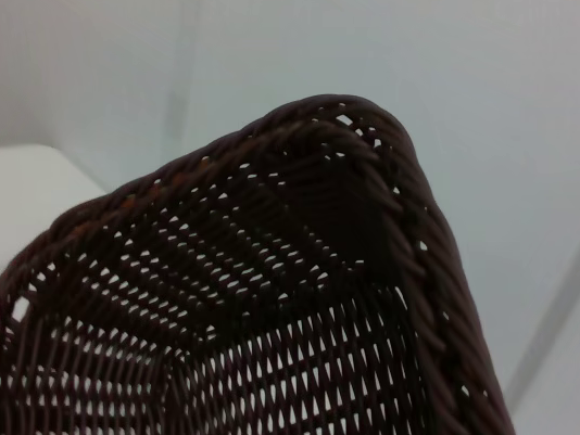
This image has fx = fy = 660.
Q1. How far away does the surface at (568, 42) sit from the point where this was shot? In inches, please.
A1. Somewhere near 14.5 inches.

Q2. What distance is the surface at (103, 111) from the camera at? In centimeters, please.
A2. Close to 70.6 centimeters.

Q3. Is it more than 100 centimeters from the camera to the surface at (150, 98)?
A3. Nope.

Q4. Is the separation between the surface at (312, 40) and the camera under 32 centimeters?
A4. Nope.

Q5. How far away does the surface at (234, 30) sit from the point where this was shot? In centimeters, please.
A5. Close to 54.3 centimeters.

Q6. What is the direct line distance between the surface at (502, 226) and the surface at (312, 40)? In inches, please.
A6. 7.7 inches

